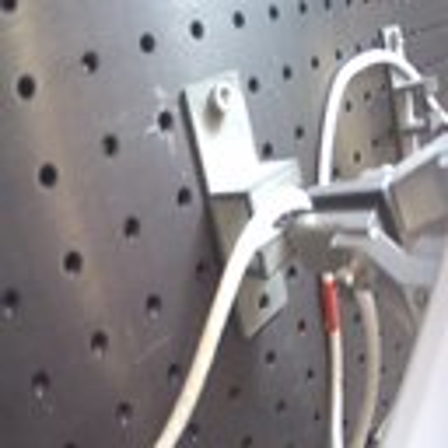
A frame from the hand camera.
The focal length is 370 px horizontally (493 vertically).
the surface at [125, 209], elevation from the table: 0.0 cm
